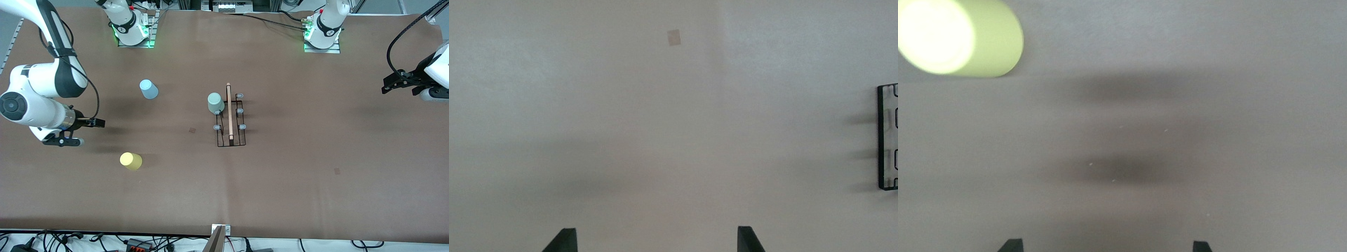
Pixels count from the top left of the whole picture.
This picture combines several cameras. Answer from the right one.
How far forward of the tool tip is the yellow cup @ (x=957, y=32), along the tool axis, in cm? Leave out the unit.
5.1
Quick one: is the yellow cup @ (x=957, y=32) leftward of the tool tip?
Yes
